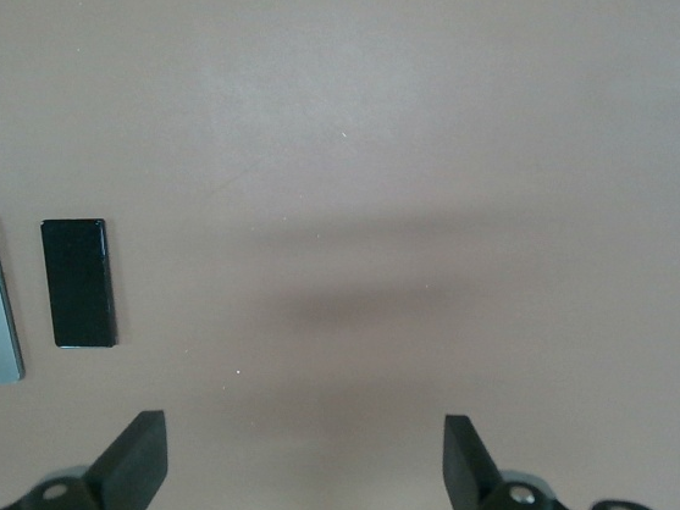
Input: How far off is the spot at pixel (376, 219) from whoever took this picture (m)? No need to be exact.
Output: ~0.55 metres.
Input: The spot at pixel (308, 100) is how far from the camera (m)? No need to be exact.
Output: ~0.52 metres.
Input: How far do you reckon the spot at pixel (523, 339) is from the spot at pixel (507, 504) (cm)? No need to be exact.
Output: ~52 centimetres.
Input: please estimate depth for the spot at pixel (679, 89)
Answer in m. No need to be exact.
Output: ~0.52 metres.
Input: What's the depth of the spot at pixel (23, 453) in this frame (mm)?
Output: ~613 millimetres.
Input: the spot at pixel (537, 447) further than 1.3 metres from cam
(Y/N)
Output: N.
